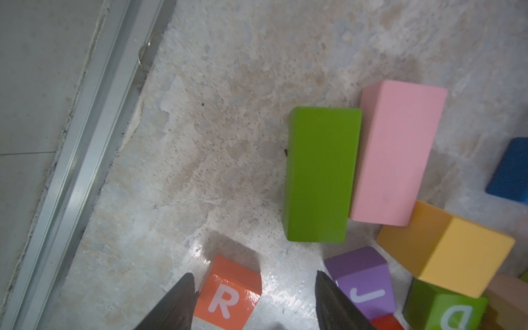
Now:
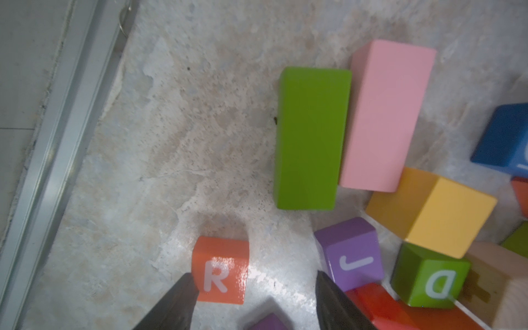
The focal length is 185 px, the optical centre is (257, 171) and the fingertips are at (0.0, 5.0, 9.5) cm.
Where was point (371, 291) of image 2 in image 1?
[383, 323]
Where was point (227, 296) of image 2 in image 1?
[235, 323]
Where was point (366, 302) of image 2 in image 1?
out of view
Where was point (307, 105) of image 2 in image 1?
[318, 142]
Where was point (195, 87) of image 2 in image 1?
[209, 121]
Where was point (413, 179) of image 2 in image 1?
[426, 215]
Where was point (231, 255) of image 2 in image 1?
[241, 282]
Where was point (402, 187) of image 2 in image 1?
[414, 221]
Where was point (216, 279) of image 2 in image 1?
[225, 304]
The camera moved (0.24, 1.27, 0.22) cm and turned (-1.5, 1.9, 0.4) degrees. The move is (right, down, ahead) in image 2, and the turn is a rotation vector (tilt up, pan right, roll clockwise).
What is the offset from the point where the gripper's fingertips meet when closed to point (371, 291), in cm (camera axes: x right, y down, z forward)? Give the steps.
Same point in image 1: (383, 323)
Lens distortion: small
Corrected for the turn = (383, 323) rotated by (1.5, -1.9, -0.4) degrees = (373, 311)
Disparity in y = 311 - 291 = 20 px
Pixels from centre = 311 - 171 = 140 px
Depth = (focal length × move down - pixels from centre × move ahead) / disparity = (185 × 1.27 - 140 × 0.22) / 20 = (234.95 - 30.8) / 20 = 204.15 / 20 = 10.2 cm
Right of the camera ≈ 6.3 cm
Down from the camera ≈ 6.2 cm
From the fingertips = (right, down, depth) - fingertips = (6.3, 6.2, 10.2) - (0.0, 5.0, 9.5) = (6.3, 1.2, 0.7) cm
Between the fingers? no
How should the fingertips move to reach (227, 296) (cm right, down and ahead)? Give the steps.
Same point in image 1: (235, 323)
Lens distortion: small, but non-square pixels can throw off triangulation
Estimated depth ≈ 9.8 cm
Right of the camera ≈ -1.6 cm
Down from the camera ≈ 6.2 cm
From the fingertips = (right, down, depth) - fingertips = (-1.6, 6.2, 9.8) - (0.0, 5.0, 9.5) = (-1.6, 1.2, 0.3) cm
Between the fingers? maybe
